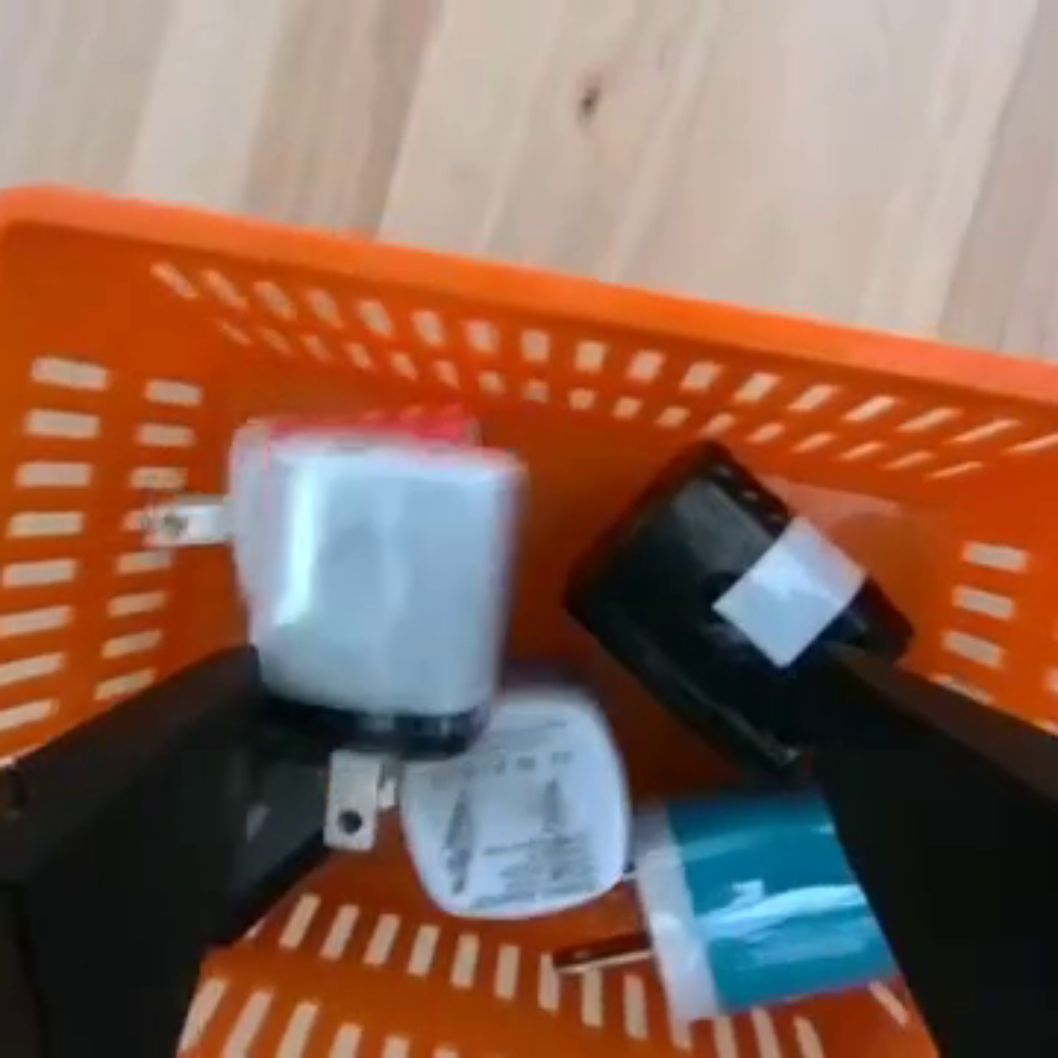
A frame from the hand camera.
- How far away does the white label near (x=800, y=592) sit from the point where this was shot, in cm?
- 12.2 cm
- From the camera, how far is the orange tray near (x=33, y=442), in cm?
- 12.3 cm
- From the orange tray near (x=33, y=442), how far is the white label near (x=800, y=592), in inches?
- 3.9 in
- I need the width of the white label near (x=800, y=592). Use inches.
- 0.6 in
